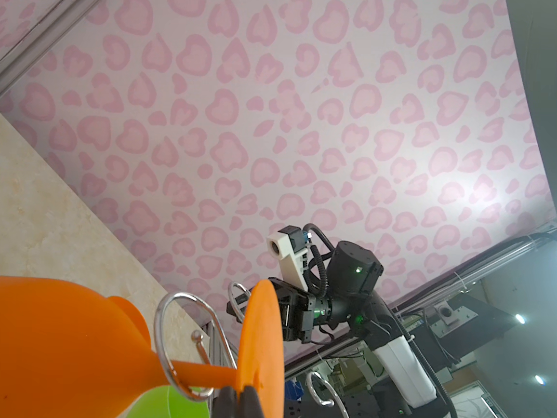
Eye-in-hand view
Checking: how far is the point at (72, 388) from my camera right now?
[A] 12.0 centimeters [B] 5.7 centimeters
A
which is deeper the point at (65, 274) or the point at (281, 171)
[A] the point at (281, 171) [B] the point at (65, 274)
A
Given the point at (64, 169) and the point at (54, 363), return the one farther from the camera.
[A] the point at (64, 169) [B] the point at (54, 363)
A
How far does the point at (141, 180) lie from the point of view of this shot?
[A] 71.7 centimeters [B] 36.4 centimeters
A
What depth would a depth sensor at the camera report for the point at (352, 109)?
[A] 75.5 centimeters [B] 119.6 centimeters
A
